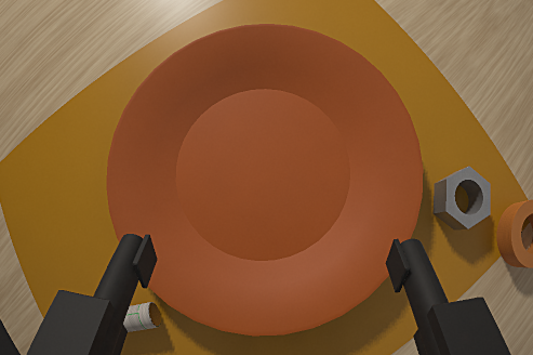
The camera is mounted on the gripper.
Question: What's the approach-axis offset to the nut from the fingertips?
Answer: 66 mm.

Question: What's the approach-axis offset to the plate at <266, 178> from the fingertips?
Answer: 83 mm.

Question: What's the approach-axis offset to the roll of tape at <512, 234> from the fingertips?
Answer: 36 mm.

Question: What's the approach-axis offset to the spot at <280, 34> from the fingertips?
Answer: 141 mm.

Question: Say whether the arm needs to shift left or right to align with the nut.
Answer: Right.

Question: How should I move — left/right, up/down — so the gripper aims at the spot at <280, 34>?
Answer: Right: 5 mm; up: 74 mm.

